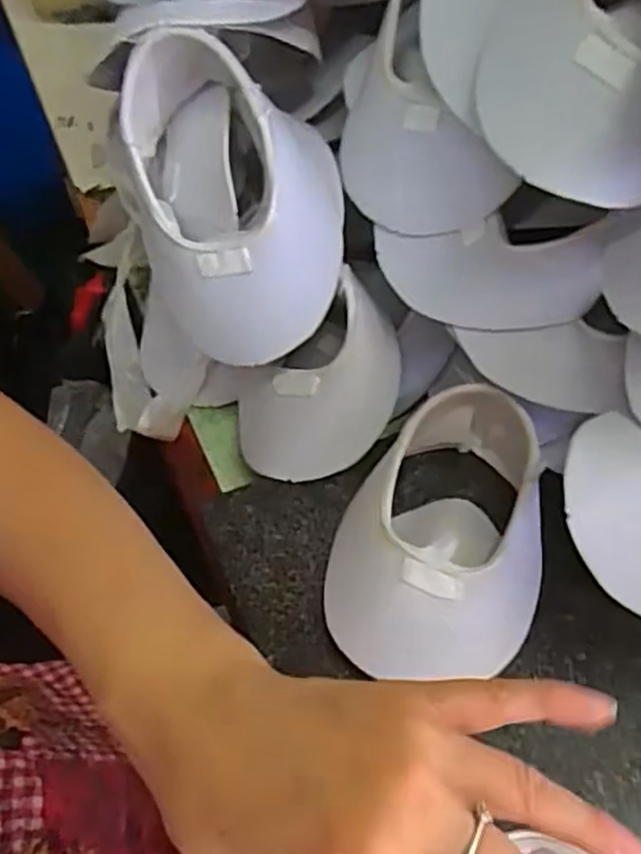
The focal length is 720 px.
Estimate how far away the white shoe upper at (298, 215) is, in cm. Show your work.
Endpoints: (185, 27), (260, 367)
Actual size ≈ 17.9 cm
Size in pixels = √((260 - 185)² + (367 - 27)²) = 348 px
Depth = focal length × actual size / size in pixels = 720 × 17.9 / 348 = 37.0 cm
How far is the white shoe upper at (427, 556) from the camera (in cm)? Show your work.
Endpoints: (445, 389), (445, 679)
Actual size ≈ 14.5 cm
Size in pixels = 679 - 389 = 290 px
Depth = focal length × actual size / size in pixels = 720 × 14.5 / 290 = 36.0 cm
